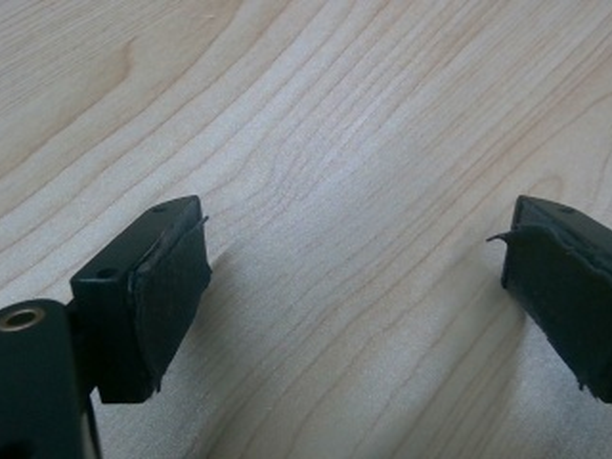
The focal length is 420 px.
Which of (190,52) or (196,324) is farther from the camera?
(190,52)

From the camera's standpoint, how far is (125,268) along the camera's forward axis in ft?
0.222

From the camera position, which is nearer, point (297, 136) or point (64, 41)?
point (297, 136)

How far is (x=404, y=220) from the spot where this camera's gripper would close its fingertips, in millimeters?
12

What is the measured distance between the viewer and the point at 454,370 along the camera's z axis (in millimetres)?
94

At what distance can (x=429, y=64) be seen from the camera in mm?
135

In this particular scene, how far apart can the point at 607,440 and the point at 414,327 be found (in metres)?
0.046

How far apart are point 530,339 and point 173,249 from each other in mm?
83

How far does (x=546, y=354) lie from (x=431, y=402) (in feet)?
0.098

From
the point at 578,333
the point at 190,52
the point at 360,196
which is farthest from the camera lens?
the point at 190,52

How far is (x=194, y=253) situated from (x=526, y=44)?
0.129 metres

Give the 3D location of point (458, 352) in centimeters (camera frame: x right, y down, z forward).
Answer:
(3.6, 2.9, 9.6)

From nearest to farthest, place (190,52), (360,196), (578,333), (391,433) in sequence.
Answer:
(578,333) < (391,433) < (360,196) < (190,52)

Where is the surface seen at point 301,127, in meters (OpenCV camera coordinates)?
(-0.001, -0.031, 0.126)

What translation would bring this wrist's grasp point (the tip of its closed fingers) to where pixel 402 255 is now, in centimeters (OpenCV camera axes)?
(1.0, 0.5, -0.4)

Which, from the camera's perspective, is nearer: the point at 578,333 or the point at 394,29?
the point at 578,333

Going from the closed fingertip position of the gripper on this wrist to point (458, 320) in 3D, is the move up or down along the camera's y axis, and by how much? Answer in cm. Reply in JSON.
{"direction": "down", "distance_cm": 2.0}

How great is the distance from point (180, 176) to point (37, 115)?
5.4 cm

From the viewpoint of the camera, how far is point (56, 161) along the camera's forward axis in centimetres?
12.5

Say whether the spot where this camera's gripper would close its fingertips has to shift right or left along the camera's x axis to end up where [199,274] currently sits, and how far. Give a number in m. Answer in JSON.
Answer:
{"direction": "left", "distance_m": 0.039}

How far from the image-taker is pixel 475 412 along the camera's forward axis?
3.54 inches

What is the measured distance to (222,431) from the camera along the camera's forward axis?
92 mm

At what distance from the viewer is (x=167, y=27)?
0.147 m

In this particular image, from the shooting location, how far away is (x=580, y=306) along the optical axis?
0.064 metres

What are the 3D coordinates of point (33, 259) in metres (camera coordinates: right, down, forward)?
(-0.071, 0.008, 0.111)

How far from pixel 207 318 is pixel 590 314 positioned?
8.0cm

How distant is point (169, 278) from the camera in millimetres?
78
